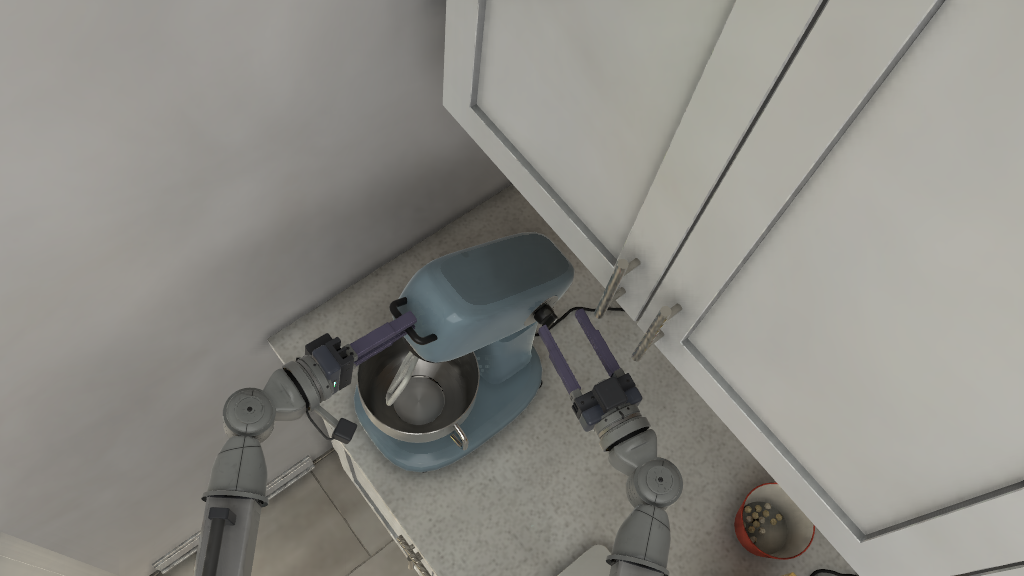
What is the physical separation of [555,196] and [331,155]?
0.40 meters

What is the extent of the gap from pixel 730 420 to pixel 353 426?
462 millimetres

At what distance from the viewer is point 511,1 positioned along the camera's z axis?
0.88 metres

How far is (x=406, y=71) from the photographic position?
1227 mm

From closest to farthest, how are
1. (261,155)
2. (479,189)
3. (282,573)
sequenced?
1. (261,155)
2. (479,189)
3. (282,573)

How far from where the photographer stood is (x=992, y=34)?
0.48 m

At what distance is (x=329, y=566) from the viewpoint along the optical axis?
2307mm

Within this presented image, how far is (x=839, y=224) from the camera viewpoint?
26.38 inches

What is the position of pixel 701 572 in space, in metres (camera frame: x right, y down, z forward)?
(0.331, 0.497, 1.498)

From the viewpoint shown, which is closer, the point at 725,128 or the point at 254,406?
the point at 725,128

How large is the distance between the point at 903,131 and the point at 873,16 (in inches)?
3.34

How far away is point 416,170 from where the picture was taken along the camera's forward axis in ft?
4.85

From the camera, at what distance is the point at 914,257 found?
62.6cm

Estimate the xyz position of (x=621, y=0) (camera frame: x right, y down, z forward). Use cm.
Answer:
(9.4, -24.7, 73.5)

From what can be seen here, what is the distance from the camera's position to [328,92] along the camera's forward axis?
1145 mm

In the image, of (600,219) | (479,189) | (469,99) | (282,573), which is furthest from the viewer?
(282,573)

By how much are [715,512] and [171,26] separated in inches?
46.70

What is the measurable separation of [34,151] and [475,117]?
1.629 ft

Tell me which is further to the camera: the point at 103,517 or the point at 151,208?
the point at 103,517

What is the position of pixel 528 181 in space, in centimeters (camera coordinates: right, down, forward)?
(2.0, -13.2, 106.4)

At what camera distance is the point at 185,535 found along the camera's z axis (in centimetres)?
219.4

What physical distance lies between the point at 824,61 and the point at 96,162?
0.78 m

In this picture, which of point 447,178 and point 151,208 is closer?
point 151,208
